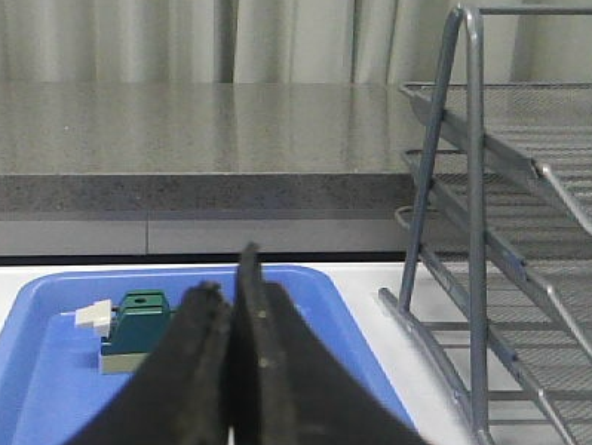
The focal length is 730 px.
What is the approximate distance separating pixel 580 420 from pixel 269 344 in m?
0.446

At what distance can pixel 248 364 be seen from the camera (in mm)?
100

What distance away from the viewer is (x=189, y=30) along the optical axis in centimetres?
130.8

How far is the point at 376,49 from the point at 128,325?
37.31 inches

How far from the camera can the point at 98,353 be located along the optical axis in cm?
55.8

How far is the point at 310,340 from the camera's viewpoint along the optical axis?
99 mm

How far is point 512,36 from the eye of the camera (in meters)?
1.366

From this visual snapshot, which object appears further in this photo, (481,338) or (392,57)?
(392,57)

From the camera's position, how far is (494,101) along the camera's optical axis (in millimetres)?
670

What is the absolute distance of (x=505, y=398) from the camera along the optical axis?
509 millimetres

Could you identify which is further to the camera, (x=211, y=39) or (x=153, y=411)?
(x=211, y=39)

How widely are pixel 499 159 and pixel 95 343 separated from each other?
33.4cm

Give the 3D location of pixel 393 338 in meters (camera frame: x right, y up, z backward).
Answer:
(0.079, -0.094, -0.616)

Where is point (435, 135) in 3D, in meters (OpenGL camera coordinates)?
(0.103, 0.065, -0.547)

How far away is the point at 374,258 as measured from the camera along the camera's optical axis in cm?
77.6

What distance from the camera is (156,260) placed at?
0.747 meters

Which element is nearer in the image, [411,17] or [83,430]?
[83,430]

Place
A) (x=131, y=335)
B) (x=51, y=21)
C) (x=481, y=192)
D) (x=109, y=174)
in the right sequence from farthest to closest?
(x=51, y=21) → (x=109, y=174) → (x=131, y=335) → (x=481, y=192)

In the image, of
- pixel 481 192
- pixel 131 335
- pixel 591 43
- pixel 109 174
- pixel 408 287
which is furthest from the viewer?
pixel 591 43

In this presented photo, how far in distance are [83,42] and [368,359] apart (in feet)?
3.279

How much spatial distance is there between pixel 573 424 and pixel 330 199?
1.078ft

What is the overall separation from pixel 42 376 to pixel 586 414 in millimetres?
369

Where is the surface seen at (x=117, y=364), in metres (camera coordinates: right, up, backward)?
(-0.130, -0.103, -0.532)
